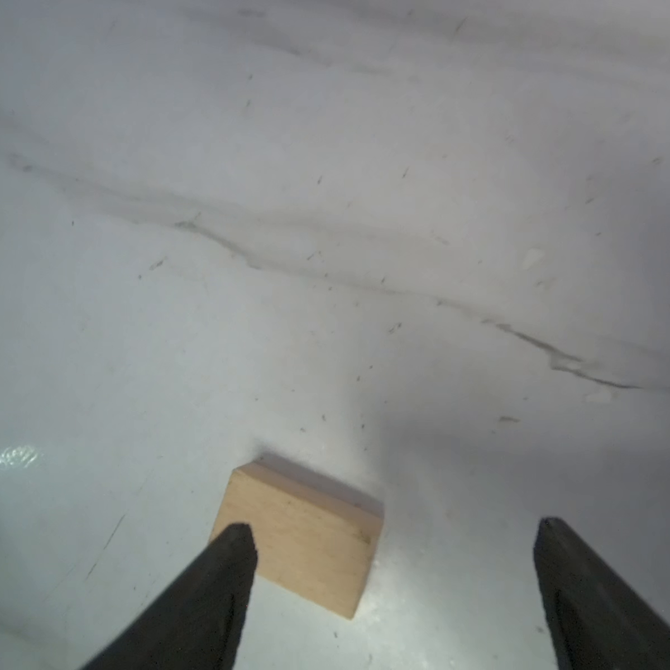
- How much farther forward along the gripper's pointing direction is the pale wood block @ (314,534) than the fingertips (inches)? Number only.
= 1.1
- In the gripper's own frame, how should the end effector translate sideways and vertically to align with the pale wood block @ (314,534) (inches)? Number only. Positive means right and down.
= [-1.1, 1.4]
